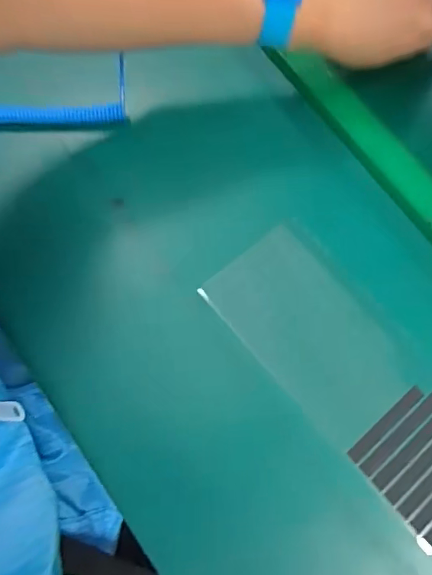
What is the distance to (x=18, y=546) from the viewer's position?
0.246 metres

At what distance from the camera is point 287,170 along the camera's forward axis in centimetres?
37.5

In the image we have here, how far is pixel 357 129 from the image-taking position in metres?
0.363

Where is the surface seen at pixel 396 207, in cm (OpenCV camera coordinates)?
(14.3, -6.3, 34.6)

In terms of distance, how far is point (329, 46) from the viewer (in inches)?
13.08

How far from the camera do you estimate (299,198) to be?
367 millimetres

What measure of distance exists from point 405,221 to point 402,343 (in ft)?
0.312

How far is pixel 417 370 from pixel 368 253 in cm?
9.5

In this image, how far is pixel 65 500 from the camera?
0.385m

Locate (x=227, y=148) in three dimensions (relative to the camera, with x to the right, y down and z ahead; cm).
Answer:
(1.4, -11.4, 38.9)

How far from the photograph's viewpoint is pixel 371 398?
318mm

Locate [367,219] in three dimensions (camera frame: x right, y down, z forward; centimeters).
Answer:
(12.1, -5.3, 35.0)

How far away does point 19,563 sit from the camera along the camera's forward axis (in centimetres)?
24.2

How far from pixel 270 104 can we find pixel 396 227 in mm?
148

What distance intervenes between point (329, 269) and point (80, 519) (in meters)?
0.281

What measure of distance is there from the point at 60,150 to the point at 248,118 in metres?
0.153

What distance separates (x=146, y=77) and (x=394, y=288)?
271 millimetres

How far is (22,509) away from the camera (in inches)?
10.03
